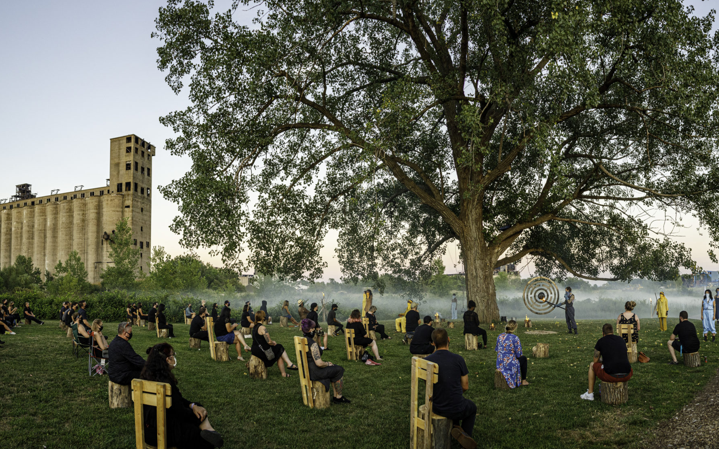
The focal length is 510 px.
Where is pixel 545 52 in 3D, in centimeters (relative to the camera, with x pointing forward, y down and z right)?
(1751, -610, 661)

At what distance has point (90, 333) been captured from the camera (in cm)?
1290

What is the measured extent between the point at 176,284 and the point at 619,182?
49693 millimetres

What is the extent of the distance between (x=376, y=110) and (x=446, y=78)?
13.3 feet

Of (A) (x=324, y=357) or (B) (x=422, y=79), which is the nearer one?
(A) (x=324, y=357)

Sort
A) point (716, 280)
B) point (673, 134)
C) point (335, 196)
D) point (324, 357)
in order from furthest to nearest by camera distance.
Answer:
point (716, 280) > point (335, 196) > point (673, 134) > point (324, 357)

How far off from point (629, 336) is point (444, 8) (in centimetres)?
1447

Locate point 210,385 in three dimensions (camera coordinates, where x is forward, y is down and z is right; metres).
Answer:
(11.66, 3.57, -3.30)

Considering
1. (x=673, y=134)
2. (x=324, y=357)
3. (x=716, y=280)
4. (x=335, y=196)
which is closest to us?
(x=324, y=357)

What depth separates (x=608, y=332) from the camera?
33.6 ft

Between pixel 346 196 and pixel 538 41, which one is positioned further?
pixel 346 196

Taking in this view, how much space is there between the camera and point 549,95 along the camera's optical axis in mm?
20866

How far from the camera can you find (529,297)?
91.2 ft

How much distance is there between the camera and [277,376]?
41.8ft

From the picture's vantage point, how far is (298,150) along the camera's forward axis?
22.6 m

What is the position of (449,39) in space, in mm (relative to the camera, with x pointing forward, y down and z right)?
(22705, -8424, 4126)

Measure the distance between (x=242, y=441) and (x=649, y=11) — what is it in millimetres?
17546

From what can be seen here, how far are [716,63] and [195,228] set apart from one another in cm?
2005

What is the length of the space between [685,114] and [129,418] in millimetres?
17319

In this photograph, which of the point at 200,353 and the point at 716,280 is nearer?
the point at 200,353

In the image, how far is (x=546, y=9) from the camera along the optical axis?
60.1 ft

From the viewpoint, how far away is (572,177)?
69.6ft

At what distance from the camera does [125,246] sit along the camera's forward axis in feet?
201
